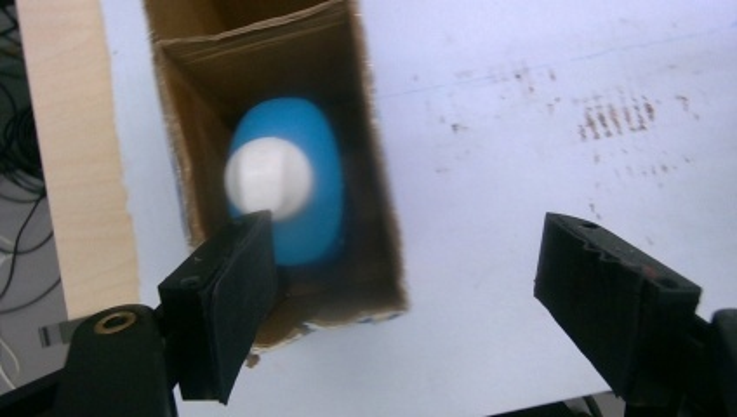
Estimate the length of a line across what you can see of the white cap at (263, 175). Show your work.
True size ≈ 3.4 cm
Edge pixels: (226, 167), (312, 187)
Apparent size = sqrt((312 - 226)^2 + (187 - 167)^2) = 88 px
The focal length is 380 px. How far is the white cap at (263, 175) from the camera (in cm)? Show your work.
Depth = focal length * true size / apparent size = 380 * 3.4 / 88 = 14.7 cm
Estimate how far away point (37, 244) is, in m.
0.997
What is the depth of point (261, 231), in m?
0.092
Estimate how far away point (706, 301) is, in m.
0.337
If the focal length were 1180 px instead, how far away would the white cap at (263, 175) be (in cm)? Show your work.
Depth = focal length * true size / apparent size = 1180 * 3.4 / 88 = 45.6 cm
